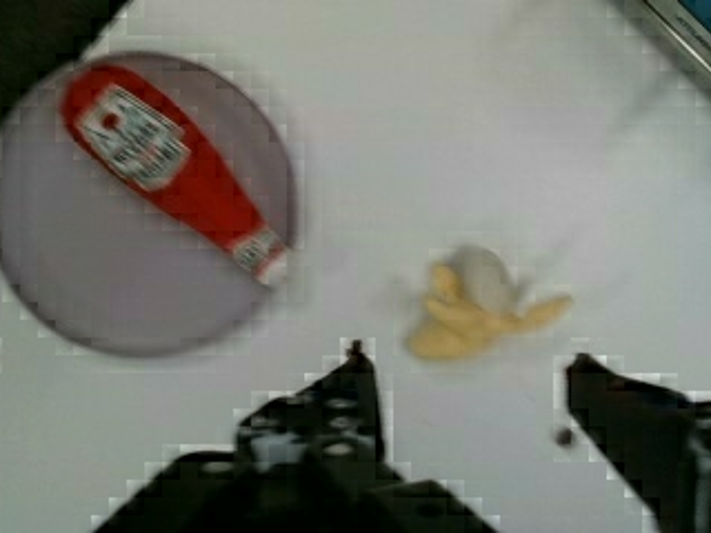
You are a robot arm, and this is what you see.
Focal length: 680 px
The picture puts the banana near (476, 305) at a depth of 57 cm.
Subtracting the depth of the point at (656, 451) from that of the point at (21, 54) gives 119 cm.
The point at (532, 78) lies at roughly 59 cm from the camera.
The point at (303, 303) appears at a camera distance of 58 cm.
Seen from the camera, the point at (396, 385) lies at a depth of 58 cm.
In camera coordinates, the point at (69, 447) has a depth of 57 cm.
The segment joining the point at (156, 352) and the banana near (476, 305) has a length of 27 cm.
Along the camera's viewing axis, the point at (156, 352) is 56 cm out.
